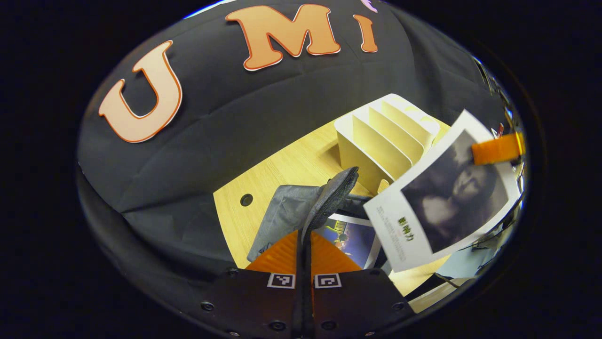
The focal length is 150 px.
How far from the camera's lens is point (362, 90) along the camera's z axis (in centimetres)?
64.7

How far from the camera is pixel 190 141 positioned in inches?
14.76

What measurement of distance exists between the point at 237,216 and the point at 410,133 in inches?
28.77

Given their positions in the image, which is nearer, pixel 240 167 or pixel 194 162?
pixel 194 162

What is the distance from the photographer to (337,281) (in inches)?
2.37

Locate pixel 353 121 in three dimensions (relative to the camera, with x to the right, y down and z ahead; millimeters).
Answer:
(172, -182, 434)

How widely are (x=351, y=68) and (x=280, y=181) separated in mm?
648

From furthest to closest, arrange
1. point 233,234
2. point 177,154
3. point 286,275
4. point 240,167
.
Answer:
point 240,167 → point 233,234 → point 177,154 → point 286,275

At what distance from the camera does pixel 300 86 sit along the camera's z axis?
1.518 ft

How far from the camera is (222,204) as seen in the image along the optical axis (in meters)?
0.561

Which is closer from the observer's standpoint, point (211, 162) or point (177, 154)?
point (177, 154)

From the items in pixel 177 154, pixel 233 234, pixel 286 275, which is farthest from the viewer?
pixel 233 234

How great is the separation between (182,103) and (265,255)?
0.443 m

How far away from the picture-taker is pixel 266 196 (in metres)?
0.536

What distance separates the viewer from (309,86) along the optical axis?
48.3 centimetres

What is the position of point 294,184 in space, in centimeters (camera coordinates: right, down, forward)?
(-2.1, 5.3, 54.2)

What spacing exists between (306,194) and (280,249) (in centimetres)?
35.8

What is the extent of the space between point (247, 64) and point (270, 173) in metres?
0.463

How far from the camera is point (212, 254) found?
0.519 metres

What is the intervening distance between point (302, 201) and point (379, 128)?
0.378 metres

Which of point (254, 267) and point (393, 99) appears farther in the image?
point (393, 99)

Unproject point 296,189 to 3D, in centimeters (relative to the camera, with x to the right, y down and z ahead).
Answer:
(-1.2, 6.6, 48.3)

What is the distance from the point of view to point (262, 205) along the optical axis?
0.514 m
